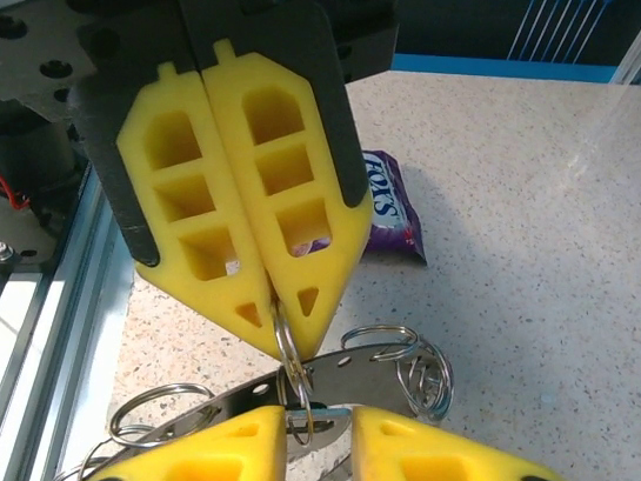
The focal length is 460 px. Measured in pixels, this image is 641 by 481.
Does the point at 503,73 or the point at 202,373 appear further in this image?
the point at 503,73

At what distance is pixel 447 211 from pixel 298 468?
26.7cm

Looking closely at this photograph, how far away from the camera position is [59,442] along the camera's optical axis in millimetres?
251

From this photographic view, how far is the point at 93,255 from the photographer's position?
35.5cm

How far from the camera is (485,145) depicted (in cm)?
51.6

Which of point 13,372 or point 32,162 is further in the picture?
point 32,162

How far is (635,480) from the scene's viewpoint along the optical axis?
0.900 ft

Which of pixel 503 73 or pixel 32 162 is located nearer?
pixel 32 162

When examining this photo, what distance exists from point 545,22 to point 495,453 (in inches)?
29.75

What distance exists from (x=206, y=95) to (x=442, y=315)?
29.1 cm

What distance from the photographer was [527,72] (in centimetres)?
69.0

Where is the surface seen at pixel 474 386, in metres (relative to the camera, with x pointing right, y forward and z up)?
(0.103, 0.306, -0.098)

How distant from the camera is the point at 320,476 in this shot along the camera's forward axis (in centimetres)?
24.6

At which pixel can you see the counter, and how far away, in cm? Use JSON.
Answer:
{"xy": [546, 219], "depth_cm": 43.9}

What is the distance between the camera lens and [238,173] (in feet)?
0.304

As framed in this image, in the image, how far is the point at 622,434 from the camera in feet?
0.965

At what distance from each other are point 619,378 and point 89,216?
420 millimetres

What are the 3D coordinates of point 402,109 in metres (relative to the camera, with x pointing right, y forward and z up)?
(0.097, 0.549, 0.153)
